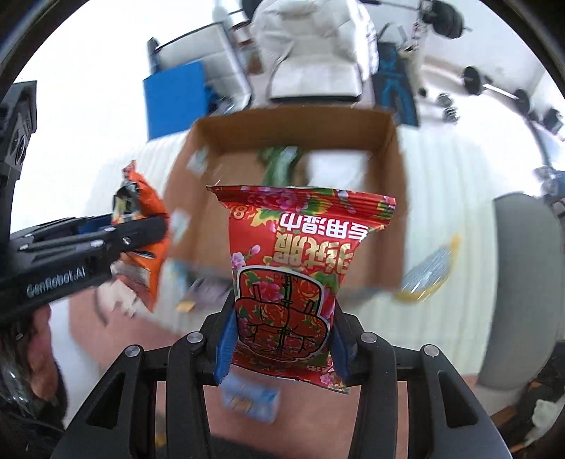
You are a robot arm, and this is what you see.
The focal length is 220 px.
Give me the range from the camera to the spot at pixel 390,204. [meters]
0.071 meters
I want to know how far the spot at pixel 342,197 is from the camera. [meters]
0.074 meters
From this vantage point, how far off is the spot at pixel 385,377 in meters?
0.051 meters
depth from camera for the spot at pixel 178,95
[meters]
0.720 meters
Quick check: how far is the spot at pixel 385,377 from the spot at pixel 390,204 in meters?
0.058 meters
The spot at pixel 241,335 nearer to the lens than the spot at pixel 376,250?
yes
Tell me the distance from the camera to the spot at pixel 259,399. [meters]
0.265 meters
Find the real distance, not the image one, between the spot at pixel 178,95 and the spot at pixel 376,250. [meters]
0.968 meters
